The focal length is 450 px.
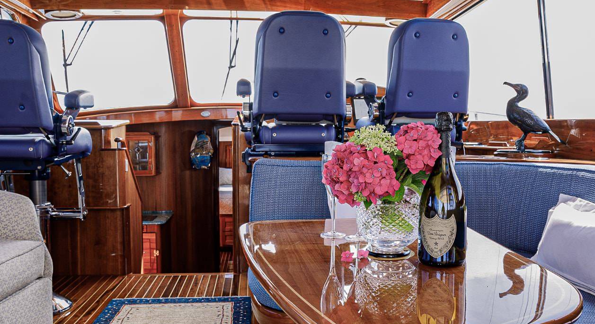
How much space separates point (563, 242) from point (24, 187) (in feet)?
10.2

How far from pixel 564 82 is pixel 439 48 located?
917 millimetres

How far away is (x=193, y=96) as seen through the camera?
15.4 ft

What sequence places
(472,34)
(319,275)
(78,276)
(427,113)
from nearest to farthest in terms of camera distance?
(319,275)
(427,113)
(78,276)
(472,34)

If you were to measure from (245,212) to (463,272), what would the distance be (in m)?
1.96

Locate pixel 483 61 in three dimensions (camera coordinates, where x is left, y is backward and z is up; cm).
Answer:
(-151, -355, 81)

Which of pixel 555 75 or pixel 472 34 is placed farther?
pixel 472 34

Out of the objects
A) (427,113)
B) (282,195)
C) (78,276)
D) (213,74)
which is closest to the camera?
(282,195)

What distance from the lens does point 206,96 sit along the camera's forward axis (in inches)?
185

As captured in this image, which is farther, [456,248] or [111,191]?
[111,191]

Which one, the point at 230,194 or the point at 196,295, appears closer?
the point at 196,295

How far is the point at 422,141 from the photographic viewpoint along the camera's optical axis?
91 centimetres

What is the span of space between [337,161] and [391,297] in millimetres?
315

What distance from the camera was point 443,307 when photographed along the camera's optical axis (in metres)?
0.71

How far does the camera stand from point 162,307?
225 centimetres

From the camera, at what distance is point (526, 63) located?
295 cm

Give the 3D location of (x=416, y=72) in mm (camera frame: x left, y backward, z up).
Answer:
(-624, -2302, 470)

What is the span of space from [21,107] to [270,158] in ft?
3.69

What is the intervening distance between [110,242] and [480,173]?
7.65 ft

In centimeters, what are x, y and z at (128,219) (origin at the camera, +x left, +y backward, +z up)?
(114, -307, -39)

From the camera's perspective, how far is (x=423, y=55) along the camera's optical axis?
7.49ft

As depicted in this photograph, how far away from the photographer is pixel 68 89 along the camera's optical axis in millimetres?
4293

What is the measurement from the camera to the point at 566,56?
257 cm
